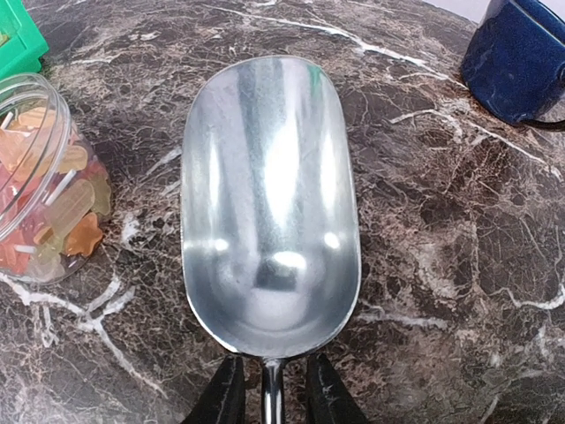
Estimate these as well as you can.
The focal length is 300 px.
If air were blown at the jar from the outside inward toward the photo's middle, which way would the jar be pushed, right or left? Right.
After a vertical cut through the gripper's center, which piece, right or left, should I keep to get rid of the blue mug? Left.
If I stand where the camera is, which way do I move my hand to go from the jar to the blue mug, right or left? Right.
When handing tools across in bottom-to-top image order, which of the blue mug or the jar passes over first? The jar.
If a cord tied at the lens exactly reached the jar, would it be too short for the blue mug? Yes.
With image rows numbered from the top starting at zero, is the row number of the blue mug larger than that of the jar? No.
